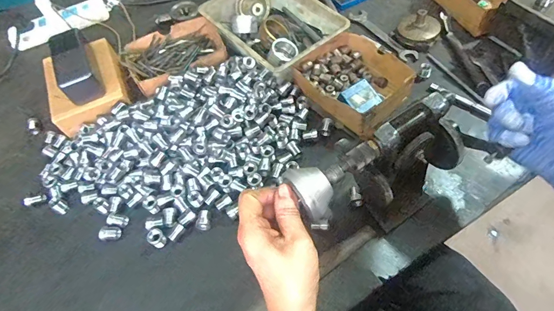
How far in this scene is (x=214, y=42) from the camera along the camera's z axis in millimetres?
701

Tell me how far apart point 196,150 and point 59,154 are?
237 millimetres

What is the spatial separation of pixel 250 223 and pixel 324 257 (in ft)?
0.617

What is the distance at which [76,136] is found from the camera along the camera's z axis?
588mm

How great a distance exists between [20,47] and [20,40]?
14 mm

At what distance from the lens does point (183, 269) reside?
0.467 m

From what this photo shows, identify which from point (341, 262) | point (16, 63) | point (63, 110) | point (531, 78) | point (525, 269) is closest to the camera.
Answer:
point (531, 78)

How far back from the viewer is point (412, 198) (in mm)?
479

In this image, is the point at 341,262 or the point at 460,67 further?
the point at 460,67

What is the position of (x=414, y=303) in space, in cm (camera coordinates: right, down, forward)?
(20.7, 22.3, 52.0)

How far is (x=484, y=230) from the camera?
3.446 ft

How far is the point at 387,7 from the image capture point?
731 mm

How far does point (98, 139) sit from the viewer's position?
557mm

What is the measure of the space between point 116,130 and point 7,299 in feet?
0.874

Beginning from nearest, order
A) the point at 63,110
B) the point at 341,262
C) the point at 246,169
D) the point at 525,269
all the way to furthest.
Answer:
the point at 341,262
the point at 246,169
the point at 63,110
the point at 525,269

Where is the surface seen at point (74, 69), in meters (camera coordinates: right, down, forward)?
(-0.321, -0.136, 0.562)

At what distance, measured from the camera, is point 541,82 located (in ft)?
1.107

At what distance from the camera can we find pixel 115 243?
0.491 m

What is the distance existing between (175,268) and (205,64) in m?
0.347

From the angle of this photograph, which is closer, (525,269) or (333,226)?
(333,226)

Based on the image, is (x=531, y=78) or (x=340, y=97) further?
(x=340, y=97)

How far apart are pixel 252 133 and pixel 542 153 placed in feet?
1.200

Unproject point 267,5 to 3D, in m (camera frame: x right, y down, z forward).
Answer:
(-0.019, -0.300, 0.700)
